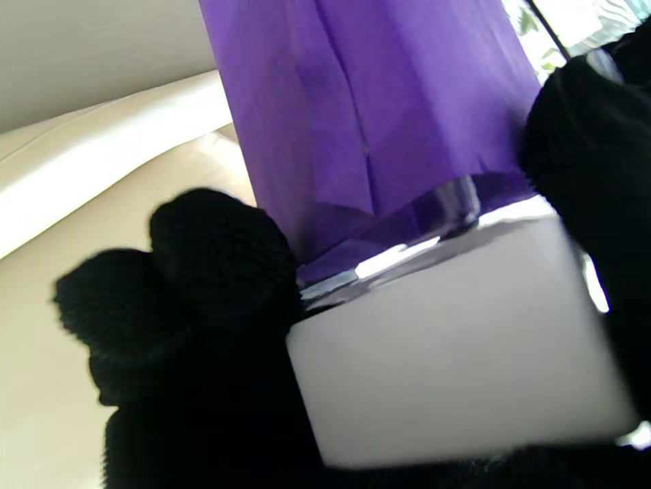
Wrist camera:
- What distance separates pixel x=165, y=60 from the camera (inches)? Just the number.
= 15.3
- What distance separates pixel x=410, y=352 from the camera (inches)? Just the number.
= 2.5
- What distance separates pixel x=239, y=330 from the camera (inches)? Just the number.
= 2.8
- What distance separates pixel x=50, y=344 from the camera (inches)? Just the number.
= 12.4
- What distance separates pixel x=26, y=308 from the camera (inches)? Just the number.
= 12.5
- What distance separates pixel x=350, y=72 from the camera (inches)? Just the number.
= 3.1
